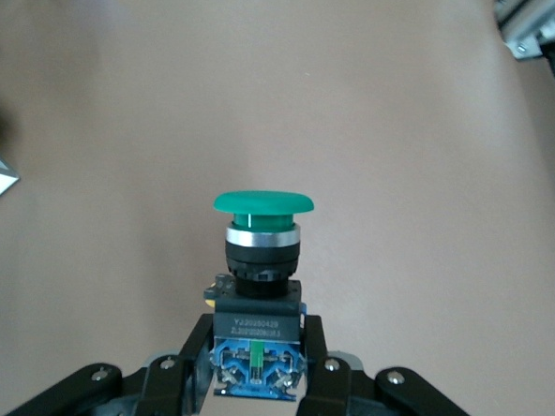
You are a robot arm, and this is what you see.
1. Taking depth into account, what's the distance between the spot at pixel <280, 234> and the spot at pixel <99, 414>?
about 7.5 cm
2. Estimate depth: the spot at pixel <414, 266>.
about 37.9 cm
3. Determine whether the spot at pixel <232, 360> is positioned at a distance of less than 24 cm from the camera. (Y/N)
Y
